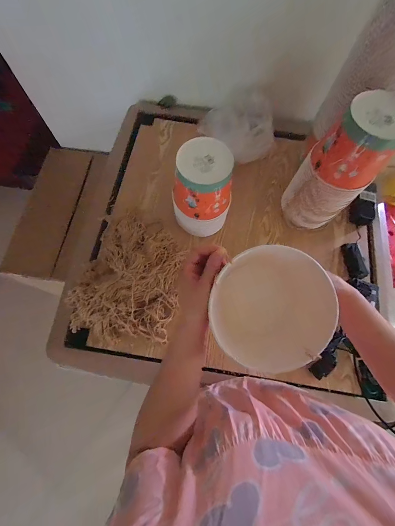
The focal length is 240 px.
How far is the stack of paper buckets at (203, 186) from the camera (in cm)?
63.0
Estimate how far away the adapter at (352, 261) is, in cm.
70.4
